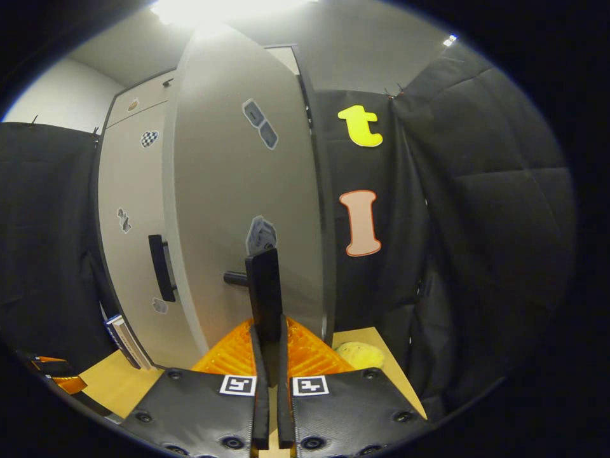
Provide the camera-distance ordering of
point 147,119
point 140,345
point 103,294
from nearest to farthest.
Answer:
1. point 147,119
2. point 140,345
3. point 103,294

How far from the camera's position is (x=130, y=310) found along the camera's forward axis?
0.327 m

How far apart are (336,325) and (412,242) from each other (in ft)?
1.769

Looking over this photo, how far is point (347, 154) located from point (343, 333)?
0.897 metres

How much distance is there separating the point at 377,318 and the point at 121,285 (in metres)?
1.034

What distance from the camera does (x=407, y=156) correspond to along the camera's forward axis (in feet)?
2.735

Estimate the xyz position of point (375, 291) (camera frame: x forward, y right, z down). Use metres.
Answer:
(0.865, 0.333, 0.320)

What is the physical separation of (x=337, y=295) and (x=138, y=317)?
0.755 metres

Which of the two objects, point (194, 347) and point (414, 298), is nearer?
point (194, 347)

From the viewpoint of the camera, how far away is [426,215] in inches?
30.60

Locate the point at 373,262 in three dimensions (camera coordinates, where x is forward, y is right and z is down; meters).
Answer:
(0.845, 0.301, 0.161)

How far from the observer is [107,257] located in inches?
11.89

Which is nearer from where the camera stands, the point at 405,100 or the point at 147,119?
the point at 147,119

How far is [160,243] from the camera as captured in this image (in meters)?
0.284

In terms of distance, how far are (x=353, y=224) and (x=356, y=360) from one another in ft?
1.889

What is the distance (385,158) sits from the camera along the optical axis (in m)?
0.844

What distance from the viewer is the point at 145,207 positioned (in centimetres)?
30.4

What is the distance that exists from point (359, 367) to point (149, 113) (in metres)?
0.943

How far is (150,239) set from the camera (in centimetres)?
27.9

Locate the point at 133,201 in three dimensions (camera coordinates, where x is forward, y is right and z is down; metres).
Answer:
(0.299, -0.339, -0.068)

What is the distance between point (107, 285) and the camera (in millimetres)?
693

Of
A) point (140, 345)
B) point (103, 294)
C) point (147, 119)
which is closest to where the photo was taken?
point (147, 119)
